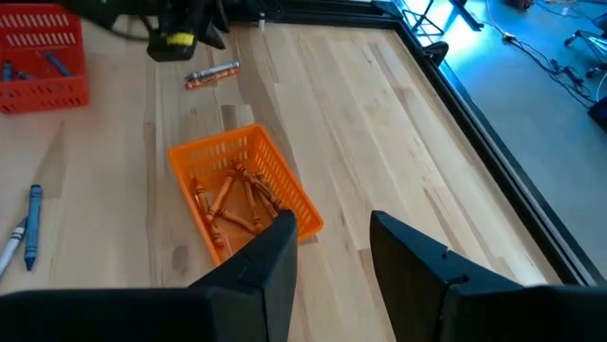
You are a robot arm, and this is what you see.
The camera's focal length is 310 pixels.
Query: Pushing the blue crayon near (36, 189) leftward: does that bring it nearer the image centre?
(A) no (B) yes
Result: A
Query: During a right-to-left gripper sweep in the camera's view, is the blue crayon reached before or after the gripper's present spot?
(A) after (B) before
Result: A
